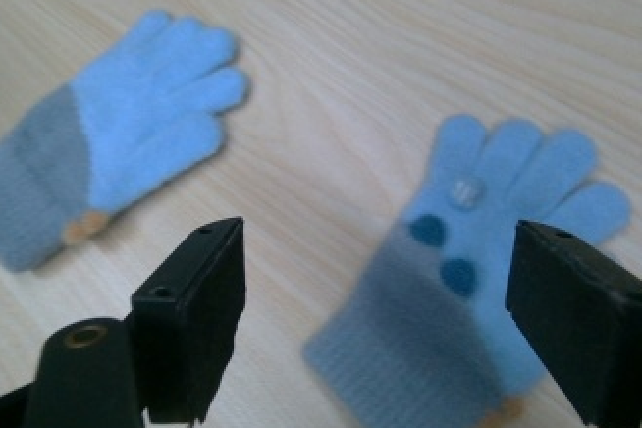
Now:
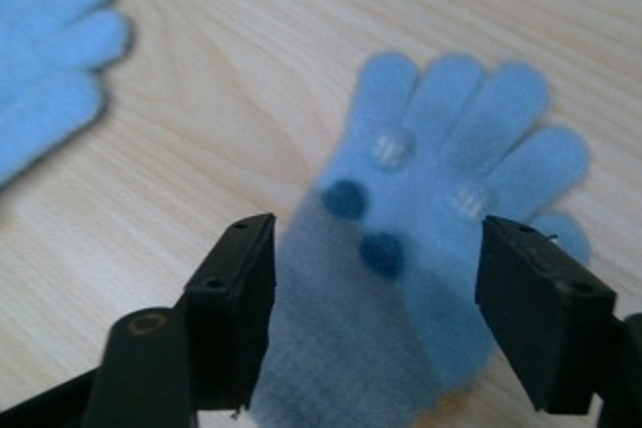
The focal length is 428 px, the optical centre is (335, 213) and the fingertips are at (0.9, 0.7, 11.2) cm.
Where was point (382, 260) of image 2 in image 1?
[459, 281]
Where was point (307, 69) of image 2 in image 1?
[393, 124]
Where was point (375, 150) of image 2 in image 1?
[453, 192]
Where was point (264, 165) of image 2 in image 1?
[354, 200]
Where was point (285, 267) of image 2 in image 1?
[374, 283]
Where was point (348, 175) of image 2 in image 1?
[430, 211]
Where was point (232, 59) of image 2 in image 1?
[330, 112]
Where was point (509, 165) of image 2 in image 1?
[563, 211]
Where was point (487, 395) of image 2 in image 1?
[542, 405]
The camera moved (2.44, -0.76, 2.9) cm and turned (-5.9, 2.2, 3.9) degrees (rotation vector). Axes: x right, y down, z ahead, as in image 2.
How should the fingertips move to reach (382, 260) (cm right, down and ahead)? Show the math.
In image 1: (459, 281)
Lens distortion: small
Corrected for the turn = (459, 281) rotated by (5.9, -2.2, -3.9) degrees = (443, 228)
Parallax in x = 443 − 382 = 61 px
Pixels from centre = 443 − 335 = 108 px
Depth = (focal length × move right − pixels from centre × move ahead) ÷ parallax = (428 × 2.44 − 108 × 2.9) ÷ 61 = (1044.32 − 313.2) ÷ 61 = 731.12 ÷ 61 = 12.0 cm
Right of the camera = (x − centre x) × depth ÷ focal length = (382 − 335) × 12.0 ÷ 428 = 1.3 cm
Down from the camera = (y − centre y) × depth ÷ focal length = (260 − 213) × 12.0 ÷ 428 = 1.3 cm
From the fingertips = (right, down, depth) − fingertips = (1.3, 1.3, 12.0) − (0.9, 0.7, 11.2) = (0.4, 0.6, 0.8) cm
Between the fingers? yes
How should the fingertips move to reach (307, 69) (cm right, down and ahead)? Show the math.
In image 1: (393, 124)
Lens distortion: small
Corrected for the turn = (393, 124) rotated by (5.9, -2.2, -3.9) degrees = (370, 74)
Parallax in x = 370 − 307 = 63 px
Pixels from centre = 370 − 335 = 35 px
Depth = (focal length × move right − pixels from centre × move ahead) ÷ parallax = (428 × 2.44 − 35 × 2.9) ÷ 63 = (1044.32 − 101.5) ÷ 63 = 942.82 ÷ 63 = 15.0 cm
Right of the camera = (x − centre x) × depth ÷ focal length = (307 − 335) × 15.0 ÷ 428 = -1.0 cm
Down from the camera = (y − centre y) × depth ÷ focal length = (69 − 213) × 15.0 ÷ 428 = -5.0 cm
From the fingertips = (right, down, depth) − fingertips = (-1.0, -5.0, 15.0) − (0.9, 0.7, 11.2) = (-1.9, -5.7, 3.8) cm
Between the fingers? no
